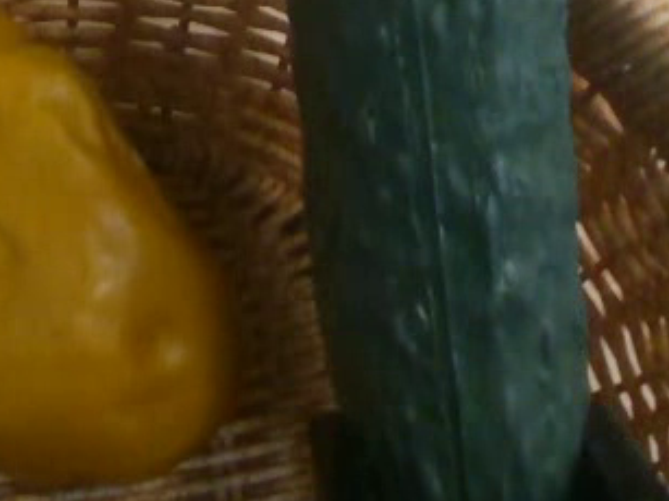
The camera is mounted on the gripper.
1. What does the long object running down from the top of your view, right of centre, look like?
It looks like a cucumber.
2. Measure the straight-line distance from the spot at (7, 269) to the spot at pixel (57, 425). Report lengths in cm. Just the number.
2.6
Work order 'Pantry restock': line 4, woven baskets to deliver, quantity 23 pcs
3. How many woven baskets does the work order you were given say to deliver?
23 pcs
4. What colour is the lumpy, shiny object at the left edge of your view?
It is yellow.
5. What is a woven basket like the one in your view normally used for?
Holding or carrying things
